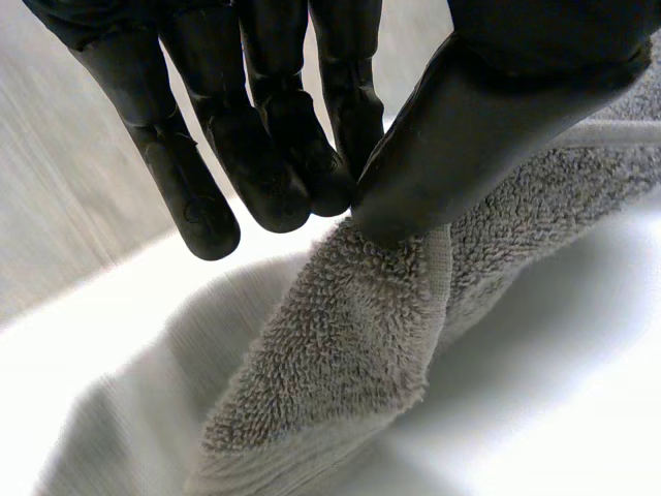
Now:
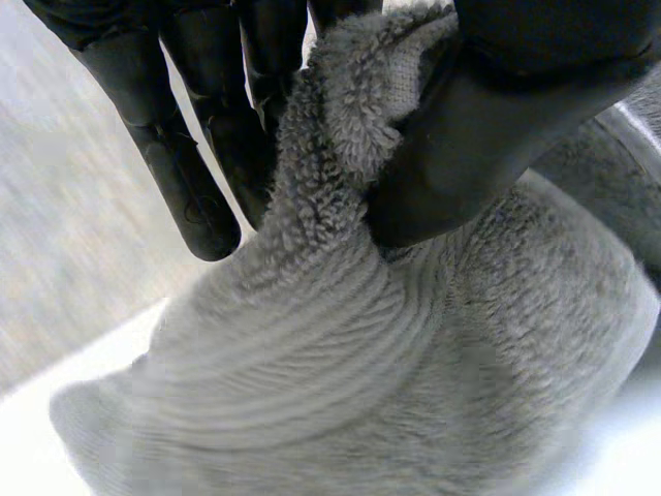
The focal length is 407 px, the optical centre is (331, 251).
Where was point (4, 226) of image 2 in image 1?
out of view
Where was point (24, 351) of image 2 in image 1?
out of view
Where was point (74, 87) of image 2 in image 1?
out of view
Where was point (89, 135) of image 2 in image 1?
out of view
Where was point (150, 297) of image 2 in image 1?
[13, 310]
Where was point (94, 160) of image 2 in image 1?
out of view
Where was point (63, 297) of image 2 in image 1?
out of view
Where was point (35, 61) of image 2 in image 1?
out of view
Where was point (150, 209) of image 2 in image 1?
[8, 224]
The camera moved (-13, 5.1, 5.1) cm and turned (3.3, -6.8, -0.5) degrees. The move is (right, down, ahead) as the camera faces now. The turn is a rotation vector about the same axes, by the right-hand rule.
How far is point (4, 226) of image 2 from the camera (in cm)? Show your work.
Match in image 1: out of view, so can't triangulate
Depth ≈ 47.2 cm
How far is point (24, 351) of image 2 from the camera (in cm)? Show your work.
Match in image 1: out of view, so can't triangulate
Depth ≈ 48.9 cm
